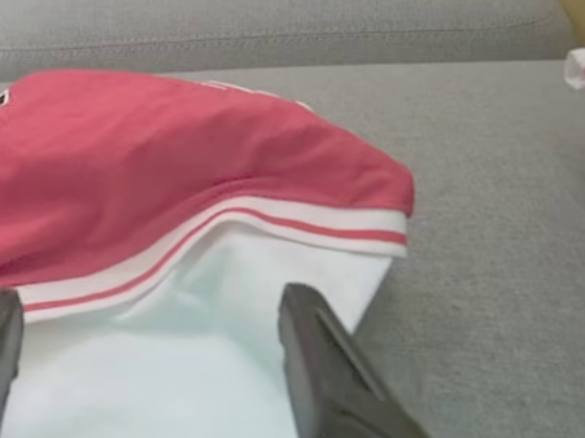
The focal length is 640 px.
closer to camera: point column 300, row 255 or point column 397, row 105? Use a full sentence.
In this photo, of point column 300, row 255 and point column 397, row 105, the one closer to the camera is point column 300, row 255.
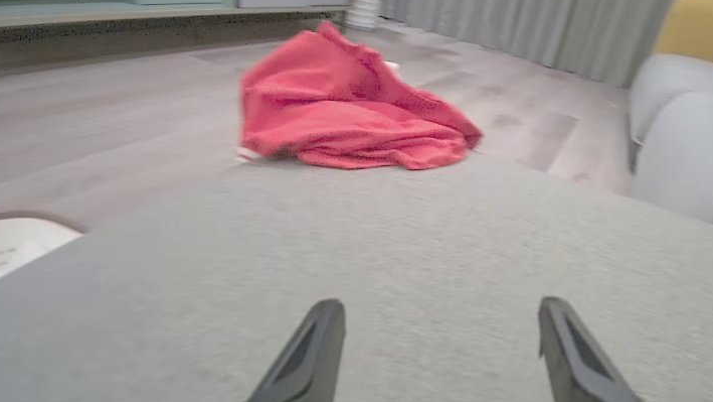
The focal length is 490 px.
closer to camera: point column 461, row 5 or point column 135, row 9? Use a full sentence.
In this photo, of point column 461, row 5 and point column 135, row 9, the one closer to the camera is point column 135, row 9.
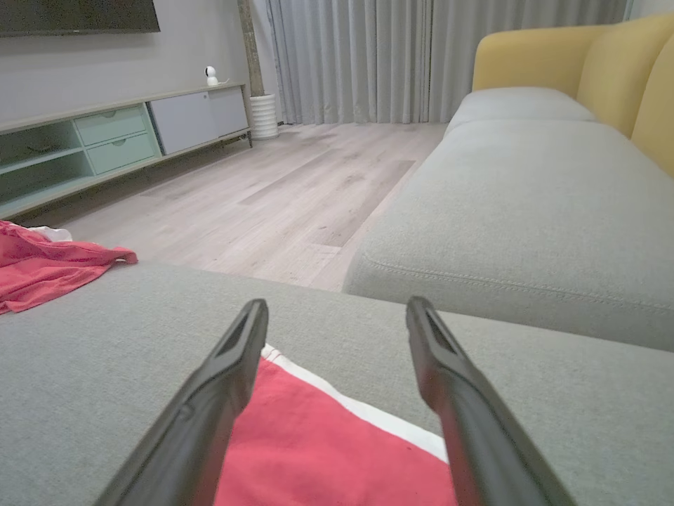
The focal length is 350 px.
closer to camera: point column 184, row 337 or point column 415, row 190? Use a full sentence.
In this photo, of point column 184, row 337 and point column 415, row 190, the one closer to the camera is point column 184, row 337.
